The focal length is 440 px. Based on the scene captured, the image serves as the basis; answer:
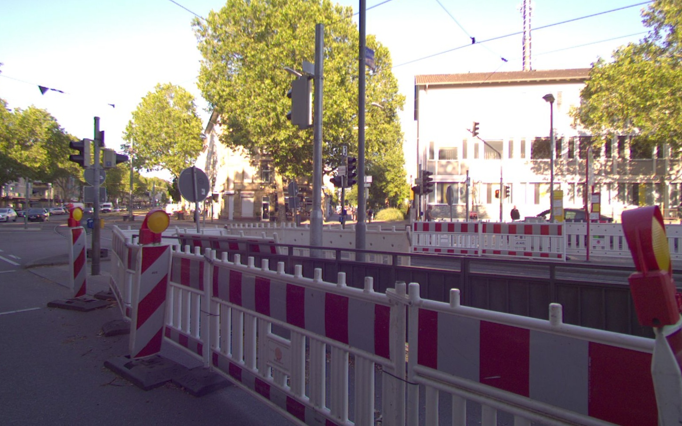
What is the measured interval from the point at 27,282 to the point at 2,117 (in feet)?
232

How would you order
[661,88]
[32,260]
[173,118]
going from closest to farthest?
1. [32,260]
2. [661,88]
3. [173,118]

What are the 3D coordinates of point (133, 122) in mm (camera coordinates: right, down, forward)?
(-29379, -12526, 61097)

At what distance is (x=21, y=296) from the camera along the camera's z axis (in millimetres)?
7274

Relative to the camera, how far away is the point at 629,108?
86.7 ft

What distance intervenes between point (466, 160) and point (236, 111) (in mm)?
22759

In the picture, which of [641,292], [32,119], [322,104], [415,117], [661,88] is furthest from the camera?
[32,119]

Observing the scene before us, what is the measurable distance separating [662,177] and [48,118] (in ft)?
265

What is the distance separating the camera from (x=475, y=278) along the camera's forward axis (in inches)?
385

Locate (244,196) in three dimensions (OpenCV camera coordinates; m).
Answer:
(-11.82, -2.01, 53.50)

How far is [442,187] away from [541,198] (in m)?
8.16

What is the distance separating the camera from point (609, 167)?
36433mm

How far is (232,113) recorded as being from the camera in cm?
4263

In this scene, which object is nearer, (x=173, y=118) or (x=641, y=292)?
(x=641, y=292)

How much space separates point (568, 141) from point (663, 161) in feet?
23.3

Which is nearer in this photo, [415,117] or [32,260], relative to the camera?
[32,260]

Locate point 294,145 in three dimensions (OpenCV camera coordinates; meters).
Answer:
(-4.32, -6.03, 40.33)

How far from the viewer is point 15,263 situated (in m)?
11.5

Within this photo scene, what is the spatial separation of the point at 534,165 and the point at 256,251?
3633 centimetres

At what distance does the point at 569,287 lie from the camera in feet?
29.3

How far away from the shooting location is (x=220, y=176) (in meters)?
60.5

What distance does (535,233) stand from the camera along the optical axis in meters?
11.6
